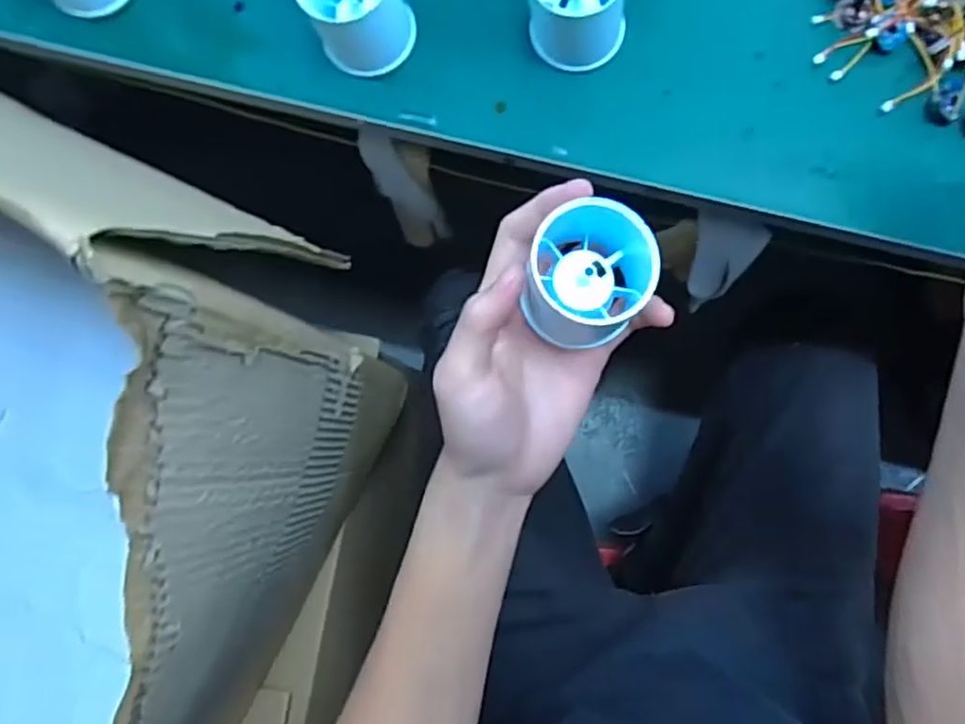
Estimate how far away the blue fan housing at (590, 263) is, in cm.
29.3
